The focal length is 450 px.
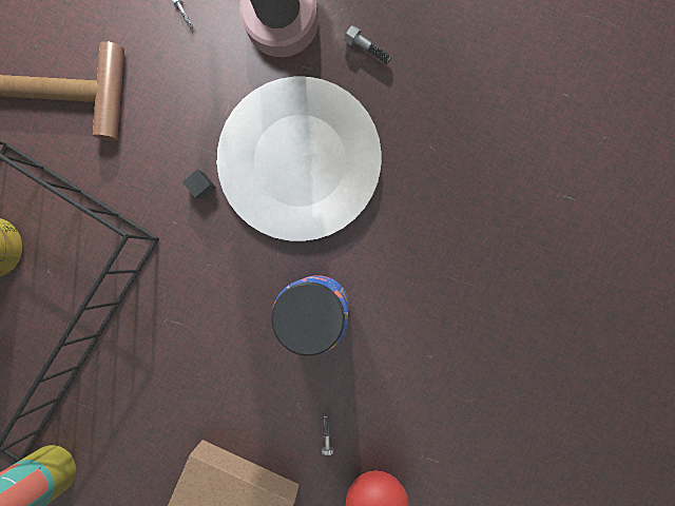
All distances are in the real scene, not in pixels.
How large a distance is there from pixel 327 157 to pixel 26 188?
1.230ft

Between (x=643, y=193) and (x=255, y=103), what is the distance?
46.7 cm

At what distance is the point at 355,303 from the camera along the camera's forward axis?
538mm

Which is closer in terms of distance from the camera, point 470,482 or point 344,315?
point 344,315

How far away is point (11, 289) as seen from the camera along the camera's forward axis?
557 mm

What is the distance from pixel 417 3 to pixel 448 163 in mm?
197

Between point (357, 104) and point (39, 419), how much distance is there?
542mm

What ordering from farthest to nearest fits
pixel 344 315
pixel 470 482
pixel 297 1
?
pixel 470 482, pixel 297 1, pixel 344 315

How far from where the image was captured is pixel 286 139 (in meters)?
0.540

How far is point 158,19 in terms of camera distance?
21.80 inches

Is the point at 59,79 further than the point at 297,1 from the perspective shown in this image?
Yes

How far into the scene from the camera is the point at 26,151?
559 mm

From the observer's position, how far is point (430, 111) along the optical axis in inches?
21.15

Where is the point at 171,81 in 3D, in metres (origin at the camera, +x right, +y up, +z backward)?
(-0.204, 0.210, -0.552)

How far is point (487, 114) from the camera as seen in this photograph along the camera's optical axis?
0.534m

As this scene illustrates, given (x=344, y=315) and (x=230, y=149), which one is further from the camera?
(x=230, y=149)

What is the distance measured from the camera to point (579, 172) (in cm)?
52.9

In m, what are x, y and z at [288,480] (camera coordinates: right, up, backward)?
(-0.058, -0.270, -0.536)

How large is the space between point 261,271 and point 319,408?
17.8 centimetres

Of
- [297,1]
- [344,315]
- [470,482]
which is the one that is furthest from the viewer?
[470,482]

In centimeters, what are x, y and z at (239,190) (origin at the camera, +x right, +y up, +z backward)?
(-11.6, 7.4, -53.4)

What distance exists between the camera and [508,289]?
530 mm

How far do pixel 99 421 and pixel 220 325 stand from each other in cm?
19.0
